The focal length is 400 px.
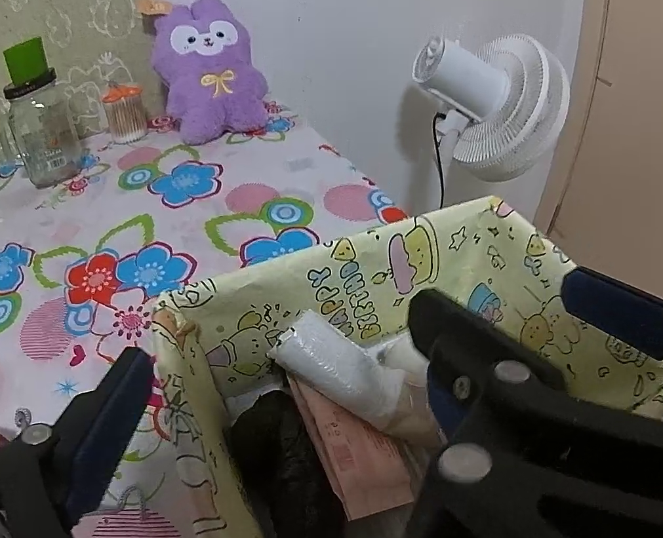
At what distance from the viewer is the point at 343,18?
0.600m

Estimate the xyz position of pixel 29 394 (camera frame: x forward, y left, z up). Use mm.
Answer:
(216, 208, -94)

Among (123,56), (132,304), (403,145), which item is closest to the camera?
(132,304)

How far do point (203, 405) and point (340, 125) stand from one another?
68.0 cm

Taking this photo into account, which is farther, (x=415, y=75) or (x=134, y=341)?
(x=415, y=75)

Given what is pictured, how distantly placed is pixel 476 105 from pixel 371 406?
60.4cm

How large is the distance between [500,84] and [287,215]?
486 millimetres

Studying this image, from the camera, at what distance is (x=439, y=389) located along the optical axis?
3.40 inches

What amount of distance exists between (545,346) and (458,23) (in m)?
0.762

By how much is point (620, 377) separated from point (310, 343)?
0.510 ft

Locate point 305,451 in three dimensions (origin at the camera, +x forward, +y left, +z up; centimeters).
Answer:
(16.1, 0.9, -7.8)

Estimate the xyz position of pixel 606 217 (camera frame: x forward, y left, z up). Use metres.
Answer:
(0.963, -0.801, 0.131)

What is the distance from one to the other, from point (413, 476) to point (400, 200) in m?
0.831

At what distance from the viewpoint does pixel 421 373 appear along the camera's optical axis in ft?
0.669

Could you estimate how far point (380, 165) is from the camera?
0.851 meters

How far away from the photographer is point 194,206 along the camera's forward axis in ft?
1.236

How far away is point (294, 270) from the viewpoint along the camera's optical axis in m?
0.179

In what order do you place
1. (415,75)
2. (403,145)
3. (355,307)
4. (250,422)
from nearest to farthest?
(250,422) → (355,307) → (415,75) → (403,145)

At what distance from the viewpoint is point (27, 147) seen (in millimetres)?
366

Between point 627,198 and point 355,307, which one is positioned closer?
point 355,307

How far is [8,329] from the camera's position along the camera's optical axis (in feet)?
0.832

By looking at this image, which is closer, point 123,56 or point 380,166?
point 123,56

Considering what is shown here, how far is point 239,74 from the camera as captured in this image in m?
0.464
